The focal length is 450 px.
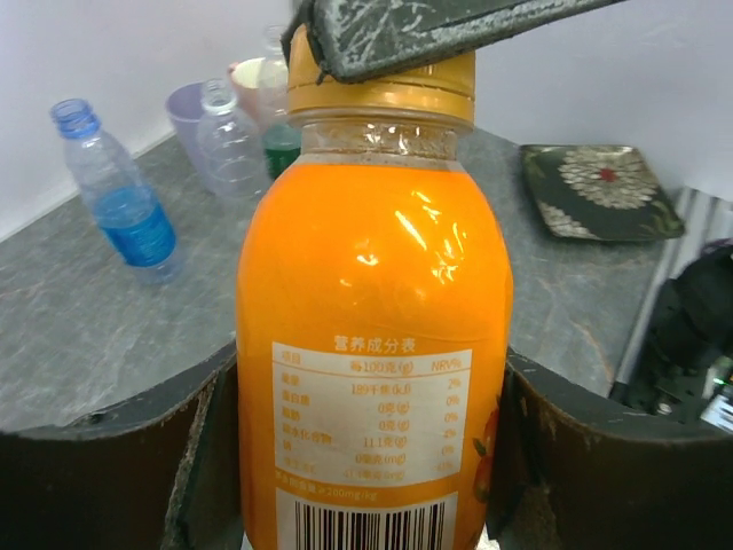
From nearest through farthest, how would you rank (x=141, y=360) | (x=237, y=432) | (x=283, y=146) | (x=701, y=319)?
(x=237, y=432), (x=701, y=319), (x=141, y=360), (x=283, y=146)

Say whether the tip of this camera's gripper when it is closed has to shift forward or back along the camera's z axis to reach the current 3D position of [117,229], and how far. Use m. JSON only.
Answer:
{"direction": "forward", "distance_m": 0.295}

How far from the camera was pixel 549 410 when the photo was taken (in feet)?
0.263

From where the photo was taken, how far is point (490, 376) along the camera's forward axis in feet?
0.303

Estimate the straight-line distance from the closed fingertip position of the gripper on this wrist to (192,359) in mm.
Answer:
385

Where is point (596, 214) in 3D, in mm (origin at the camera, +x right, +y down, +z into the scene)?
(309, -85, 618)

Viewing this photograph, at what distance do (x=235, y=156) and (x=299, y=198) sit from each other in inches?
16.15

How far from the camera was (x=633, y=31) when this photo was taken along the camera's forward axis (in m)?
0.581

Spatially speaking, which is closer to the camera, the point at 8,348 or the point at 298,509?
the point at 298,509

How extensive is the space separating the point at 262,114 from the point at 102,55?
0.261 m

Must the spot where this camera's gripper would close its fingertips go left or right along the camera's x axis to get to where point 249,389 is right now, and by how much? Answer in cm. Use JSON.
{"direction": "left", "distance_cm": 2.4}

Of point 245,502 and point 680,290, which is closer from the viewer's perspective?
point 245,502

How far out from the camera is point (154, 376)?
463 millimetres

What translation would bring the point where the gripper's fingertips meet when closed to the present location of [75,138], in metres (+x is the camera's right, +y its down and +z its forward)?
(-0.251, -0.136, 0.226)

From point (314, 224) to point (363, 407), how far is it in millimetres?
35

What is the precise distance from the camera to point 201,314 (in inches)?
20.06

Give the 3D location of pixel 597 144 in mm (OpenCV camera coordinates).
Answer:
(354, -208, 703)

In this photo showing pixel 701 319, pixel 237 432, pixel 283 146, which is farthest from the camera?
pixel 283 146

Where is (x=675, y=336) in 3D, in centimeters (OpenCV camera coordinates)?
(31.5, 6.3, 46.4)

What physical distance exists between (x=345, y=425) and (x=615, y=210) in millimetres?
654

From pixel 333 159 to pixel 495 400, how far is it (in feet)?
0.183

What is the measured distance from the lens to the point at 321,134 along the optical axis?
89mm

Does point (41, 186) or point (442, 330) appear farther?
point (41, 186)

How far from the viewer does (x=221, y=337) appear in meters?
0.493

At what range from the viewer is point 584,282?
56.0cm

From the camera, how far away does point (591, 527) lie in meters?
0.056

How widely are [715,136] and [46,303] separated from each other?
2.897 ft
